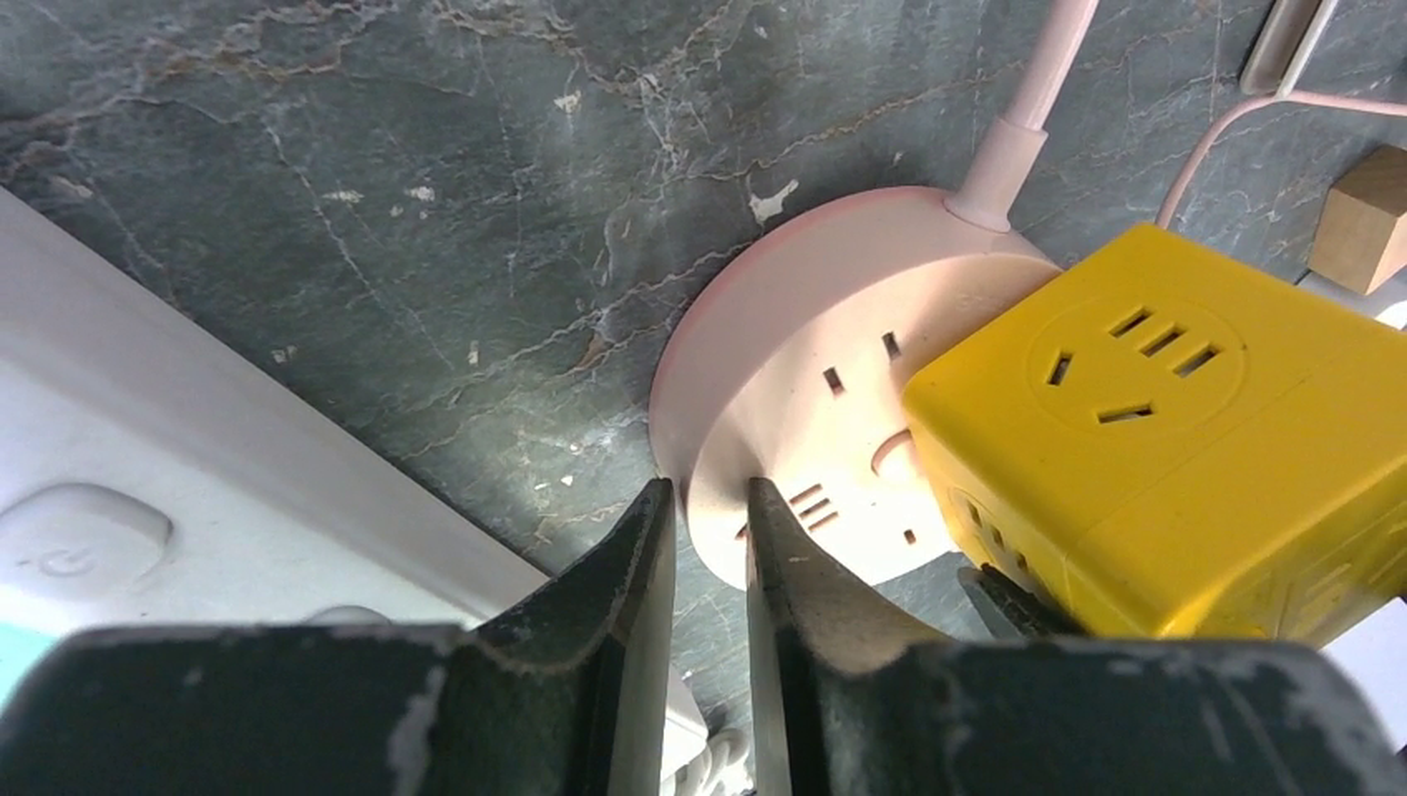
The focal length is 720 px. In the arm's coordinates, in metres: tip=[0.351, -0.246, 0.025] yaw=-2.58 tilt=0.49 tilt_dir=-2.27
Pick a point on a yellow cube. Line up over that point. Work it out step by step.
Yellow cube: pixel (1160, 422)
Spot straight below the gripper: (706, 490)
Offset right in the image ≈ 0.054 m
Offset up in the image ≈ 0.038 m
Image right, in the arm's axes = (cos(yaw), sin(yaw)) = (cos(-2.58), sin(-2.58)) = (-0.846, -0.533)
Image up, in the arm's axes = (-sin(yaw), cos(yaw)) = (0.533, -0.846)
Move = offset right * image right + offset up * image up = 0.054 * (-0.846, -0.533) + 0.038 * (0.533, -0.846) = (-0.025, -0.061) m
Target = tip + move = (0.351, -0.246) + (-0.025, -0.061) = (0.326, -0.307) m
Length of the move = sqrt((-0.025)^2 + (-0.061)^2) = 0.066 m
Already lined up (within 0.02 m)? 0.066 >= 0.02, so no
